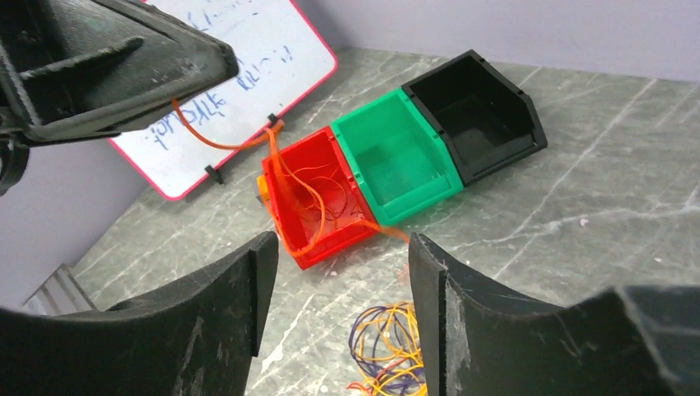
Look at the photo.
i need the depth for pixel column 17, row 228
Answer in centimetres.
64.0cm
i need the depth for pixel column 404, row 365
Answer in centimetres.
39.6cm
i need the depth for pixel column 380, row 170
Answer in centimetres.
56.5cm
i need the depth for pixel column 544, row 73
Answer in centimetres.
56.3cm
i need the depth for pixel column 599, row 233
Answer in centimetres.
40.4cm
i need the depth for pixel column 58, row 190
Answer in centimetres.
66.6cm
